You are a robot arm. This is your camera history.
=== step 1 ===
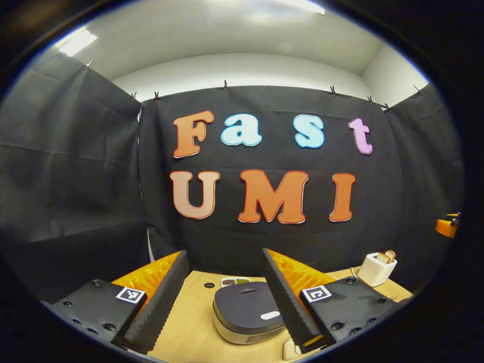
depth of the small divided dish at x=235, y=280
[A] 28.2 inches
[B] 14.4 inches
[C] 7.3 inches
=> A
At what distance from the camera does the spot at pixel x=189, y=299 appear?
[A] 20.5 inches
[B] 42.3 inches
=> A
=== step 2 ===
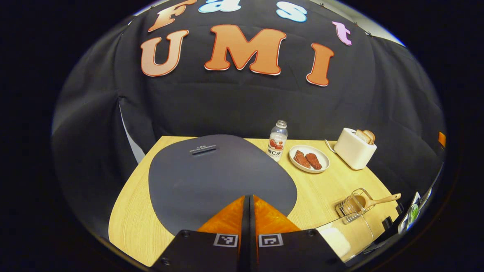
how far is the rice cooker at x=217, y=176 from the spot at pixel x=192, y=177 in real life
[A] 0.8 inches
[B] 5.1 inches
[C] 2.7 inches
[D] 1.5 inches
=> D
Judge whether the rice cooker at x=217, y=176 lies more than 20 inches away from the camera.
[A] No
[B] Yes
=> A
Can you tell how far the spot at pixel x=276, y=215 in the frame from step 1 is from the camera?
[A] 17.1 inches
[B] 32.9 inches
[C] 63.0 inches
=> B
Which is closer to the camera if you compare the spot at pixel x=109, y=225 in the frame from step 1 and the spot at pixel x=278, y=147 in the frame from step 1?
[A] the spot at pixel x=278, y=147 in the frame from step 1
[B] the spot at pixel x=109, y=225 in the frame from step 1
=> B
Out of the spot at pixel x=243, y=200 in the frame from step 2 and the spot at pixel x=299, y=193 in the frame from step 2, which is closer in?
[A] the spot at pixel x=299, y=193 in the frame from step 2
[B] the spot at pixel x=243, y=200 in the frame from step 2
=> B
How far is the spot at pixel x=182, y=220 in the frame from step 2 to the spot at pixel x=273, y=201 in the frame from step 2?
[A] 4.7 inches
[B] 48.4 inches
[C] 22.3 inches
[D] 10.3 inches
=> A
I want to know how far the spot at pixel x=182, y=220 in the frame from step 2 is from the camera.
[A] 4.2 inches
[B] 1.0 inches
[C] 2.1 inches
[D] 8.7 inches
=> A
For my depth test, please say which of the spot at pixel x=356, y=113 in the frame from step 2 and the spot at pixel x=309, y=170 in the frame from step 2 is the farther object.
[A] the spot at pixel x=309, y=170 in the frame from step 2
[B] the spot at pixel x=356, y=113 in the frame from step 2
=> B
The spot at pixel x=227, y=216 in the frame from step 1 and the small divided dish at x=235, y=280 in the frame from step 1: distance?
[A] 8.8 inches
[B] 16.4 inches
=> B
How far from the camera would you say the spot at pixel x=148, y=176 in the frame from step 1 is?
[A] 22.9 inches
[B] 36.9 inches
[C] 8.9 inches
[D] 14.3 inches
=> B
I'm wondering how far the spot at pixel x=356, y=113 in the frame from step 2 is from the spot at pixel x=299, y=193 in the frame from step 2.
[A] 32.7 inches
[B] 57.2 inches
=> A
